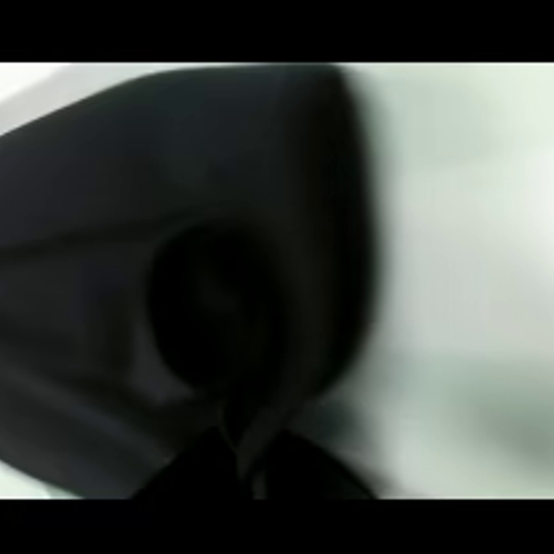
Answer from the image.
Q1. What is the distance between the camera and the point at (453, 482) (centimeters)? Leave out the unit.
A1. 16.1

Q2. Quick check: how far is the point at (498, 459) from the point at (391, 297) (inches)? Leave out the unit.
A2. 1.9

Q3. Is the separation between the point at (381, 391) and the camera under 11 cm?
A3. no

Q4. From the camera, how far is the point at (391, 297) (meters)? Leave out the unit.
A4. 0.149

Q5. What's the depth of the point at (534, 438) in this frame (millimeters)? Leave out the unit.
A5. 141

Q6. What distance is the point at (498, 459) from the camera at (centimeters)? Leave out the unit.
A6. 14.9

